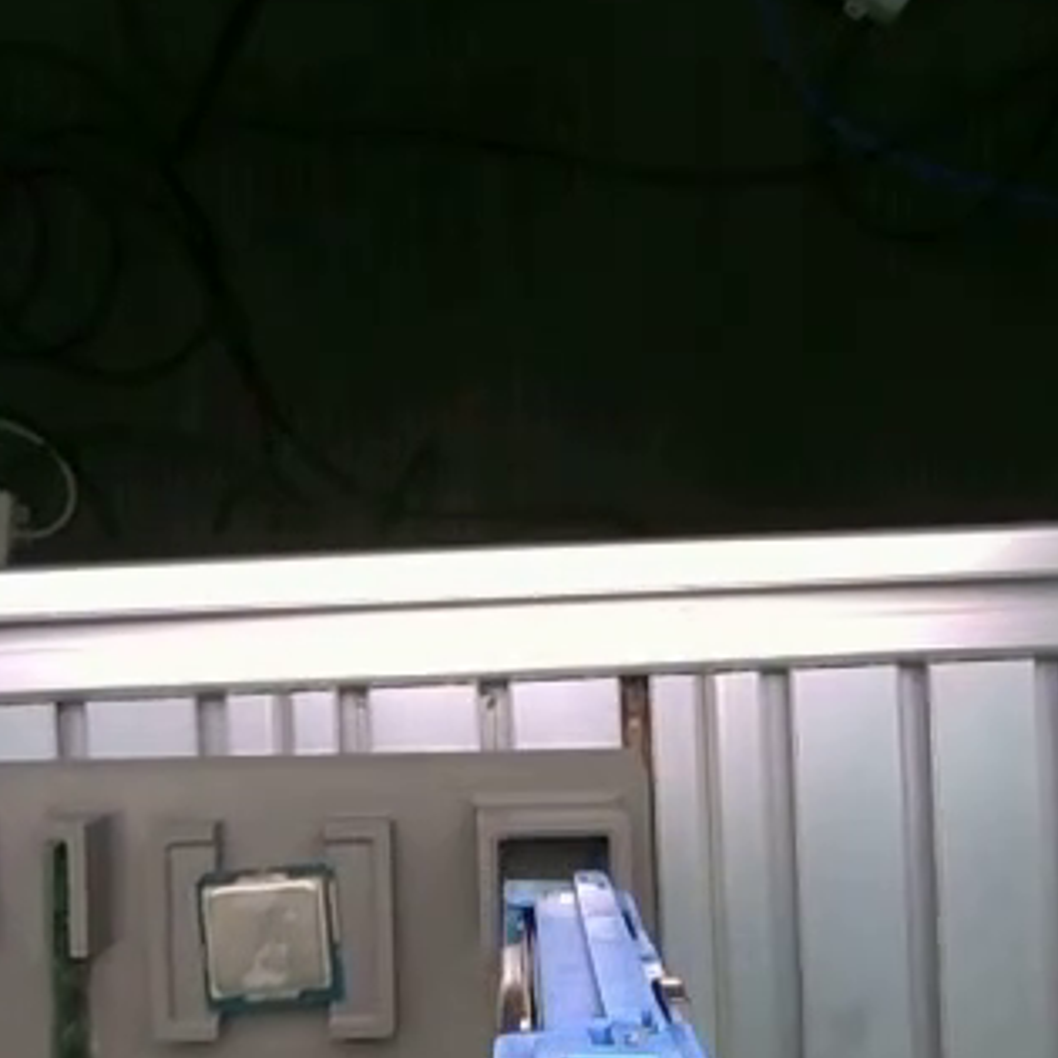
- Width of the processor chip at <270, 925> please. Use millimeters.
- ~37 mm.
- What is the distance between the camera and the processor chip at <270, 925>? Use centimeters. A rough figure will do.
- ~35 cm.
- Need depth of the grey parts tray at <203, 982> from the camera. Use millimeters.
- ~354 mm.
